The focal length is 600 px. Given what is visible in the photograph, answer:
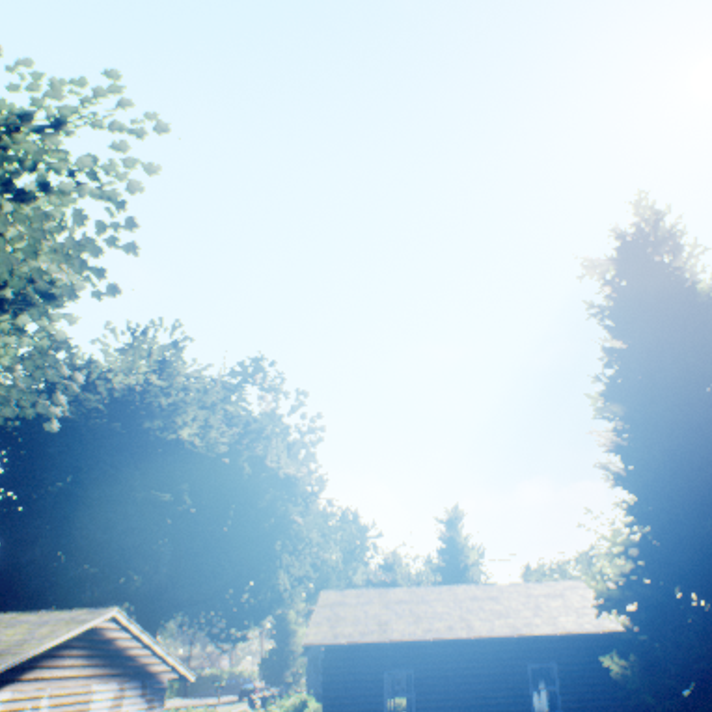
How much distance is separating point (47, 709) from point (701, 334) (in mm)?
23622

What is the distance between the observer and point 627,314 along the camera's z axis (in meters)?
22.1

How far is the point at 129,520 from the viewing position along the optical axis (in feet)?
92.6

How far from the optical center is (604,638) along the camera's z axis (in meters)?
20.2

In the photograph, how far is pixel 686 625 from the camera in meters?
17.8

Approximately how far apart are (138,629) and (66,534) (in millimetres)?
17930

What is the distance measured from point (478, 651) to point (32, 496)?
2773 cm

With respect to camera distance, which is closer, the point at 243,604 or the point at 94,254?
the point at 94,254

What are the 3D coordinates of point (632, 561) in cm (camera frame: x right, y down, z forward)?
(981, 729, 1978)

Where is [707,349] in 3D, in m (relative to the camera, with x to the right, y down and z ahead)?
(12.19, -0.20, 19.29)

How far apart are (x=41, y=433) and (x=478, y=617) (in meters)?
23.8

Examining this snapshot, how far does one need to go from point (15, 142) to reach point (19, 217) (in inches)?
57.4

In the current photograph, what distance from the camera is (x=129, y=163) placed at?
13.3 metres

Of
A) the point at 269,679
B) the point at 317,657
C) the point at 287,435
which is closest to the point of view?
the point at 287,435

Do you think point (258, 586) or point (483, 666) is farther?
point (258, 586)

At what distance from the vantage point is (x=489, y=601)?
23.3 meters

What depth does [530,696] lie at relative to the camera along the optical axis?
19.6m

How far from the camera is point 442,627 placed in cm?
2049

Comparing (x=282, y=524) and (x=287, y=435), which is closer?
(x=282, y=524)

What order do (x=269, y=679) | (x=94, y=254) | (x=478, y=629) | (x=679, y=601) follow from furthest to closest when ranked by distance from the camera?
(x=269, y=679) > (x=478, y=629) > (x=679, y=601) > (x=94, y=254)

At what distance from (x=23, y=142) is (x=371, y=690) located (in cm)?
1862

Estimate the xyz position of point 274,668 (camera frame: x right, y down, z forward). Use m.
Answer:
(-9.27, 37.73, 72.41)

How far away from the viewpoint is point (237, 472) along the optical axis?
35.1 metres
